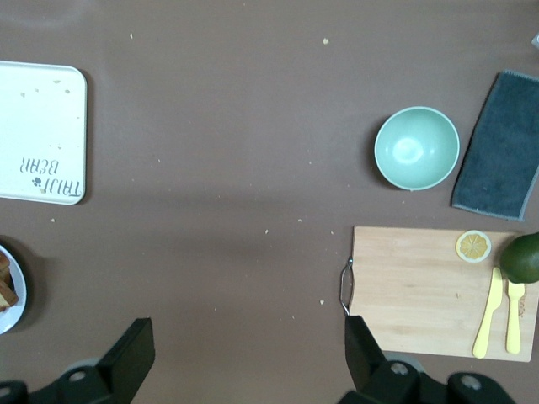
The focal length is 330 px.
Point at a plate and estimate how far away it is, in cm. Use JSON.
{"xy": [42, 96], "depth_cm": 62.9}
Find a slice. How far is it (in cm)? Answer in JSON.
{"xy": [474, 246], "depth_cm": 57.2}
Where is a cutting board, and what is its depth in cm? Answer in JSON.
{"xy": [419, 298], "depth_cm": 59.4}
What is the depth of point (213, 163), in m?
0.616
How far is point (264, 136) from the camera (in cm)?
60.0
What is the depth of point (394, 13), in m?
0.554
